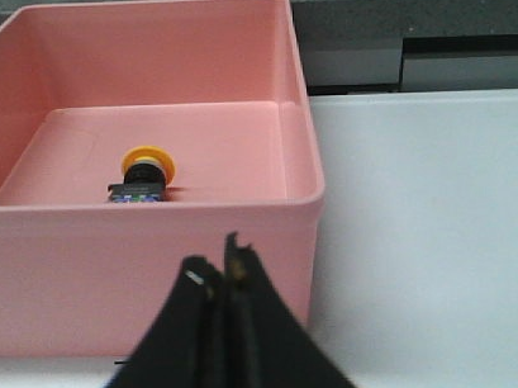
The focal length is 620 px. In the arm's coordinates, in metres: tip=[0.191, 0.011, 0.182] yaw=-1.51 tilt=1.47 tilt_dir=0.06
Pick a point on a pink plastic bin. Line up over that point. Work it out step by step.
Pink plastic bin: at (82, 280)
Where the gripper would land: below the picture
Offset right in the picture ≈ -0.076 m
Offset up in the picture ≈ 0.151 m
Picture right, in the arm's axes = (cos(yaw), sin(yaw)) = (cos(-1.51), sin(-1.51)) = (0.061, -0.998)
Picture up, in the arm's axes = (-sin(yaw), cos(yaw)) = (0.998, 0.061)
Move = offset right × picture right + offset up × picture up = -0.076 × (0.061, -0.998) + 0.151 × (0.998, 0.061) = (0.146, 0.085) m
Goal = tip + move = (0.191, 0.011) + (0.146, 0.085) = (0.337, 0.096) m
Distance to move = √(0.146² + 0.085²) = 0.169 m
Lined up before the move (within 0.02 m)? 0.169 ≥ 0.02, so no
